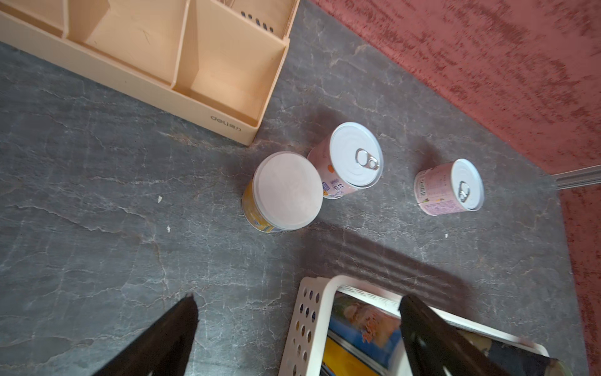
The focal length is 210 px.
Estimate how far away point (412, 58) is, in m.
0.434
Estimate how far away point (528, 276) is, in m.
0.436
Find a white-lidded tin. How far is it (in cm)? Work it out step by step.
Pixel: (347, 158)
Opposite edges: (334, 130), (359, 189)
Span in the image = sqrt((359 - 334)**2 + (189 - 130)**2) = 64 px
True span ~ 6.9 cm
Distance = focal length * true span / span in the image = 210 * 6.9 / 64 = 22.6 cm
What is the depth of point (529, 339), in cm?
39.1
